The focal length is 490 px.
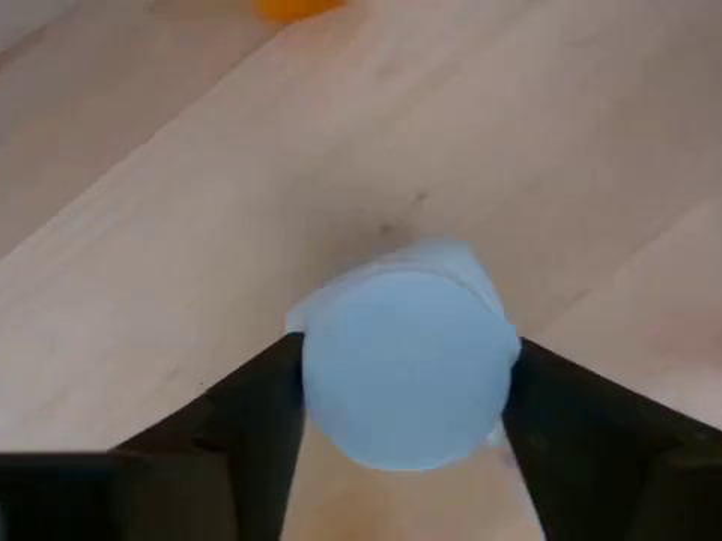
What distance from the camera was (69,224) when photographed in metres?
0.161

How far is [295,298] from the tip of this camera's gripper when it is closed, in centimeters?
7.1

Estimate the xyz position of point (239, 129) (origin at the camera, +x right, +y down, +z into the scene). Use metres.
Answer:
(-0.042, -0.048, 0.166)

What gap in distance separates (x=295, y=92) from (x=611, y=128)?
11.8 cm

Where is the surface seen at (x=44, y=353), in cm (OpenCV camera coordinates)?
(-10.9, 2.9, 16.3)

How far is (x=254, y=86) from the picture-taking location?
0.545 feet

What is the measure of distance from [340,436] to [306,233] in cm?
9.2

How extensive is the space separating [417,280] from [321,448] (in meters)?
0.111

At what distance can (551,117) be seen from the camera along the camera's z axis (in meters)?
0.181

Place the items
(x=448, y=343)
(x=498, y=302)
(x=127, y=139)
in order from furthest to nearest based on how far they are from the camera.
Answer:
(x=498, y=302), (x=127, y=139), (x=448, y=343)

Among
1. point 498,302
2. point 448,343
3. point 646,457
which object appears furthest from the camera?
point 498,302

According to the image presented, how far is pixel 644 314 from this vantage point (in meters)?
0.191

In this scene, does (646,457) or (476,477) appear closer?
(646,457)

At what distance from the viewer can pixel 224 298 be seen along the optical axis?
0.170m

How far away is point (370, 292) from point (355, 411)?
0.90 inches

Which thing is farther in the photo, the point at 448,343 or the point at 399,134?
the point at 399,134

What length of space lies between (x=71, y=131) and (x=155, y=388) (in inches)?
3.61

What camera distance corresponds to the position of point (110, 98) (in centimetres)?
16.0

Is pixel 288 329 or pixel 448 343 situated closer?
pixel 448 343

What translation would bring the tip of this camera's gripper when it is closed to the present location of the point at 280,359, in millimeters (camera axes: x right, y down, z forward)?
(-23, -4, -22)

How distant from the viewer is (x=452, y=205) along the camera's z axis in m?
0.178

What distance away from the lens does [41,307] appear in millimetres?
162

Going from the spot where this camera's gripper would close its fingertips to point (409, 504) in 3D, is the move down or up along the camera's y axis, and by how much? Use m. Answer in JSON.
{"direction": "down", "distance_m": 0.068}

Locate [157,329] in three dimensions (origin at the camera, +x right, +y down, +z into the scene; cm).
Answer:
(-7.1, 2.1, 16.7)

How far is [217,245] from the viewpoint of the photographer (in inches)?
6.61

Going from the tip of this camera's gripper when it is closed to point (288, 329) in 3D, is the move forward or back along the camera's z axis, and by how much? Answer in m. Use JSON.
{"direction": "forward", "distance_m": 0.062}

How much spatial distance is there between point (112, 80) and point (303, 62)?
0.209 feet
